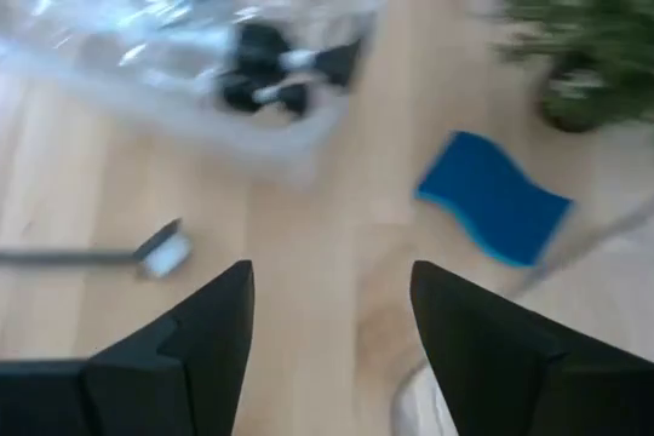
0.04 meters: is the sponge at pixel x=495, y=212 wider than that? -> Yes
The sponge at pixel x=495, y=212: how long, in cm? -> 10.8 centimeters
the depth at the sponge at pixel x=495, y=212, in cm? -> 31.2 centimeters
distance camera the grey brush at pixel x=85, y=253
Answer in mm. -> 345 millimeters
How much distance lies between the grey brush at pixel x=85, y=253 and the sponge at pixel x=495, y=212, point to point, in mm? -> 349 millimeters
